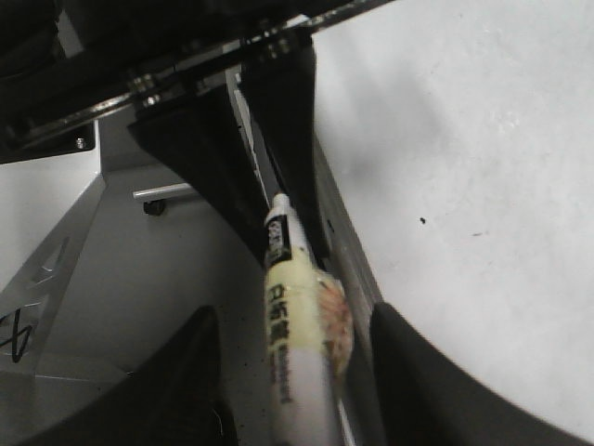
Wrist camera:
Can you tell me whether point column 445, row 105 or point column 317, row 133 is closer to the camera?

point column 445, row 105

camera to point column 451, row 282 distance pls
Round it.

9 inches

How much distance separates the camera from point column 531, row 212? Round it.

8 inches

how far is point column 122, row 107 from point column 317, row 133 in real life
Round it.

7 inches

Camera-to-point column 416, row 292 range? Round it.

9 inches

